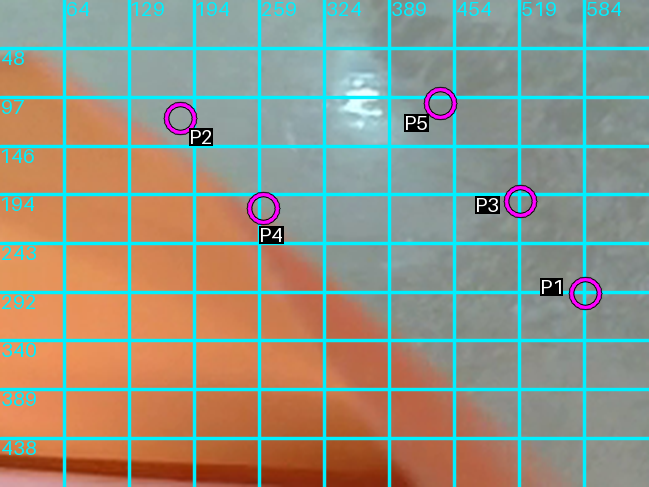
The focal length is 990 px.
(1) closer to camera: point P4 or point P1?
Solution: point P1
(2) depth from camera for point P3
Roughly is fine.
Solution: 0.28 m
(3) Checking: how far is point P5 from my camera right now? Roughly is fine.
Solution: 0.31 m
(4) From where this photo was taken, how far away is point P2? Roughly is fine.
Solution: 0.37 m
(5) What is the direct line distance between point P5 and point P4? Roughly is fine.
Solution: 0.07 m
